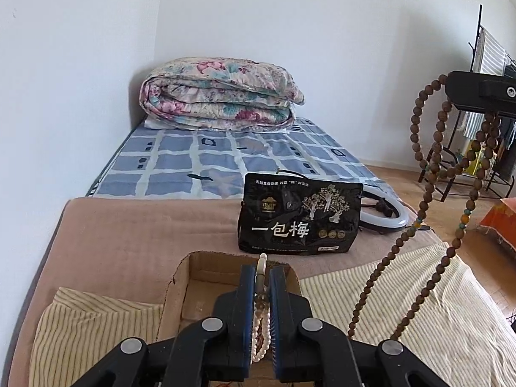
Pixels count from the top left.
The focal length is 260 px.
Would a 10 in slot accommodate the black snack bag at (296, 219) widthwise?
yes

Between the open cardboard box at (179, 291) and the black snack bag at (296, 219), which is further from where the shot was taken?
Farther: the black snack bag

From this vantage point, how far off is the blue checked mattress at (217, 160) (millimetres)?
Roughly 855 mm.

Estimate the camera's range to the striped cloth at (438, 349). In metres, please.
Close to 0.329 m.

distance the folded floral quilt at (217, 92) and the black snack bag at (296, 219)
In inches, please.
The distance is about 32.0 in.

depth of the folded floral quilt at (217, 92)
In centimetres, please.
Roughly 105.1 cm from the viewpoint.

